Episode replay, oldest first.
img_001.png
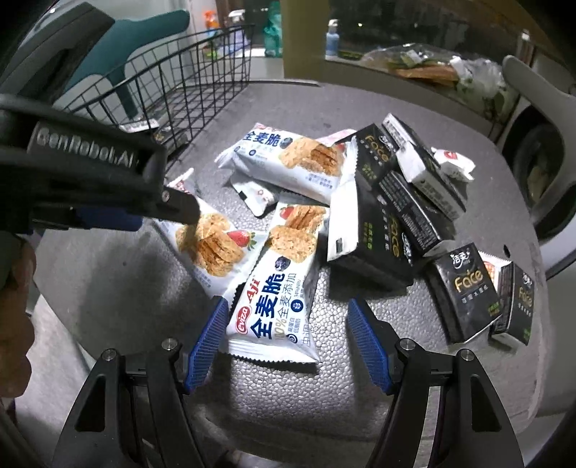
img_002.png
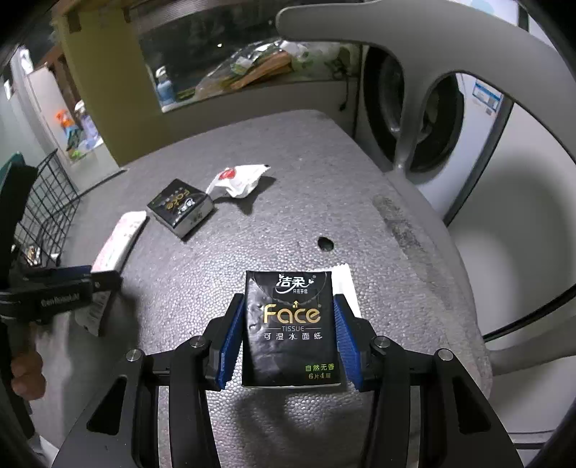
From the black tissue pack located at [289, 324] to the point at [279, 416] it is 71 mm.
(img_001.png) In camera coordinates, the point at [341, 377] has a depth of 104 mm.
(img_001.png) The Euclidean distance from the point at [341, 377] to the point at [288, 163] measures 135 mm.
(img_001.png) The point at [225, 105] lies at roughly 258 mm from the camera.
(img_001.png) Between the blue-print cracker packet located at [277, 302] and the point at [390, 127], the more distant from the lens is the point at [390, 127].
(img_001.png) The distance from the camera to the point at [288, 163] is 139 mm.
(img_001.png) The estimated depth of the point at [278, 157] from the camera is 143 mm.
